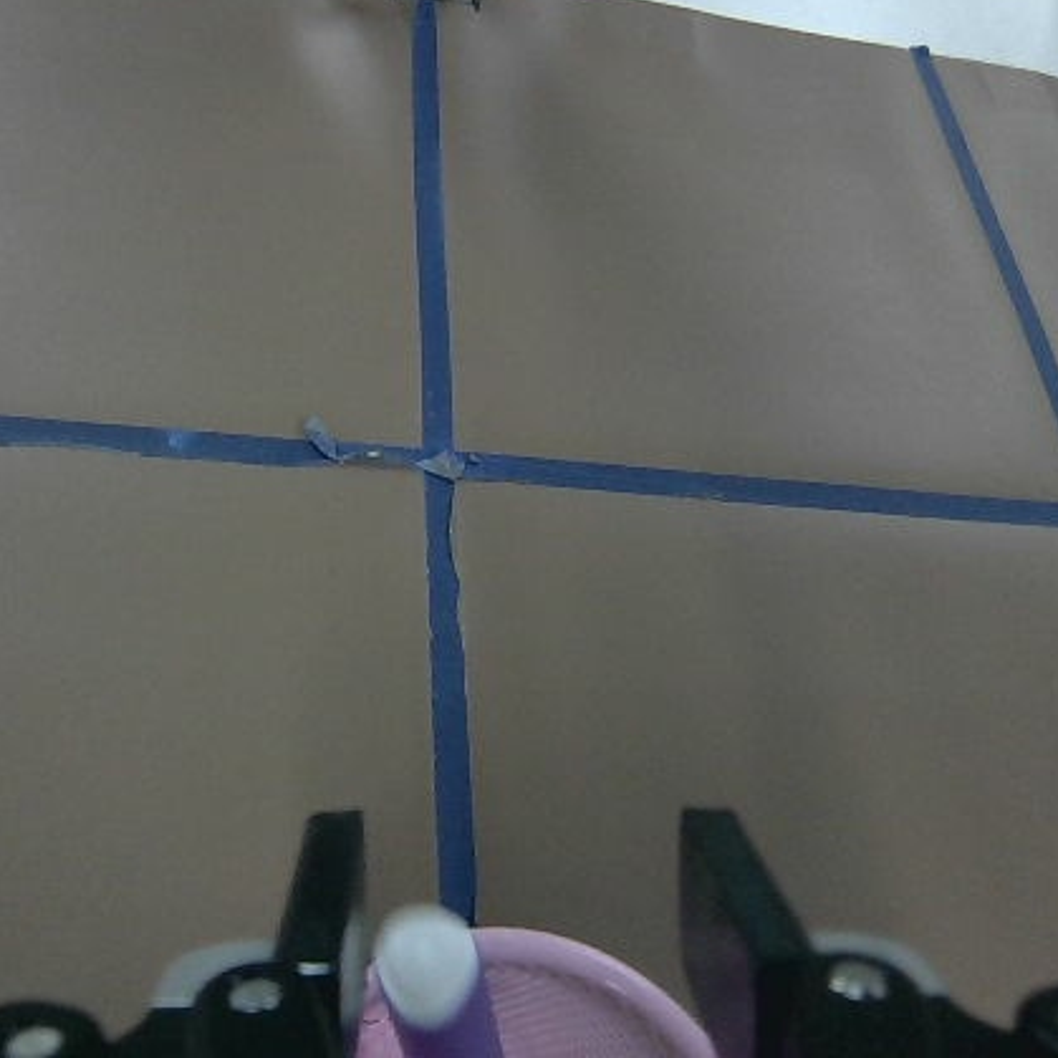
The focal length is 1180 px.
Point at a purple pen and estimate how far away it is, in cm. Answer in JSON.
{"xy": [427, 963], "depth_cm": 21.8}
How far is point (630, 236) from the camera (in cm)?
40.5
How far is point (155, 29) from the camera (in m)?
0.397
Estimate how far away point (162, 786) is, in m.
0.285
